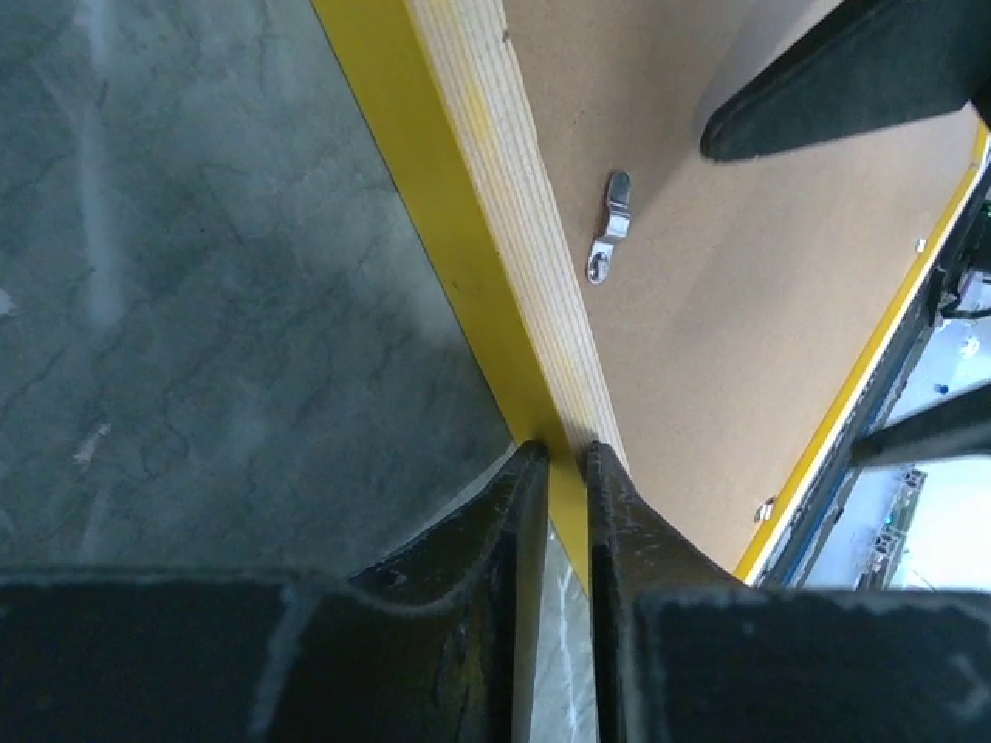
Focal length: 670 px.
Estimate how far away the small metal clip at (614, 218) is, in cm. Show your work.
Actual span ≈ 2.4 cm
Opposite edges: (598, 283), (626, 174)
Apparent span = √((626 − 598)² + (283 − 174)²) = 113 px
Distance = focal length × actual span / apparent span = 670 × 2.4 / 113 = 14.2 cm
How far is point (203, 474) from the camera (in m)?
0.10
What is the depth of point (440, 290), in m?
0.12
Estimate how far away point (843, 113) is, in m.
0.15
